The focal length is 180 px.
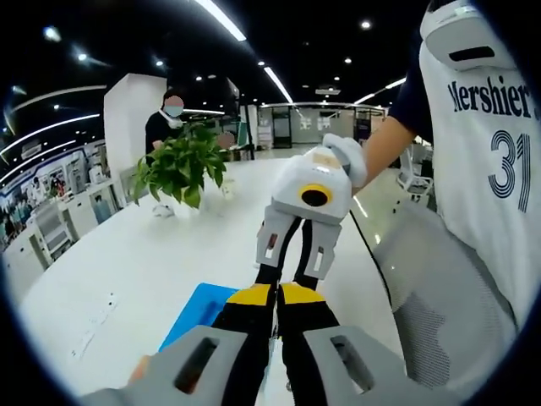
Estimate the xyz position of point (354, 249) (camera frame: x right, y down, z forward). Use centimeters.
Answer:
(21.1, 11.8, 41.1)

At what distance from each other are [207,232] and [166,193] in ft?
0.607

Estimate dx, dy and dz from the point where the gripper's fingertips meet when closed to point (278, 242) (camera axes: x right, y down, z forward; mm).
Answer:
(3, -20, 61)

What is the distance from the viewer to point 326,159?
152 millimetres

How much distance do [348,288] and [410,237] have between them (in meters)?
0.171

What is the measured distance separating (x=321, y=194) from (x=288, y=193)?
0.098 ft

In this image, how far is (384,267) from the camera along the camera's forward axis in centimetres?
33.4

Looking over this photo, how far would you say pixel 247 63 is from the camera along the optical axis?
115.78 inches

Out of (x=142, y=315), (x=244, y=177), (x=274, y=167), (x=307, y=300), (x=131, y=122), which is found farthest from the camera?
(x=131, y=122)

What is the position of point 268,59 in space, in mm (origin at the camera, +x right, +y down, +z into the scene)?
(-84, -3064, 2866)

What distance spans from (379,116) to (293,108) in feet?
9.788

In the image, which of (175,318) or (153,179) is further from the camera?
(153,179)

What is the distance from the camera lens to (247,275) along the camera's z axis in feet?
1.211

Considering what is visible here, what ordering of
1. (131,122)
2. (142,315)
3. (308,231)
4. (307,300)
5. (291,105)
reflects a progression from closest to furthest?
1. (307,300)
2. (308,231)
3. (142,315)
4. (131,122)
5. (291,105)

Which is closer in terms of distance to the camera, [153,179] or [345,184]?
[345,184]

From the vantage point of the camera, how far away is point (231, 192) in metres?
0.785

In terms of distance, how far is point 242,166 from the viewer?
1572mm

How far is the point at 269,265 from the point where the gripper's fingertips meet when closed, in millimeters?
48

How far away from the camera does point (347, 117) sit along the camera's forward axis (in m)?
4.997

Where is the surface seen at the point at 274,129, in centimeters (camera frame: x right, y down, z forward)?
(6.4, -244.8, 553.0)

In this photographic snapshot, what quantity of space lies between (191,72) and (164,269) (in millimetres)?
4074

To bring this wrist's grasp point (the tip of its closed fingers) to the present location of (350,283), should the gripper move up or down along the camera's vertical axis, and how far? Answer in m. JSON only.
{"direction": "down", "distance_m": 0.105}

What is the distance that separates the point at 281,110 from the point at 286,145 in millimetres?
1200

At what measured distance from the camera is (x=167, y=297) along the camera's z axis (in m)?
0.297

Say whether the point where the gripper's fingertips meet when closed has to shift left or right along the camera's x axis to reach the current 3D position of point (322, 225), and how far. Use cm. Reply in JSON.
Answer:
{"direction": "right", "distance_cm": 5.0}

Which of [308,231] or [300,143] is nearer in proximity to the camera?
[308,231]

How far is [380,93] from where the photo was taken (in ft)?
13.000
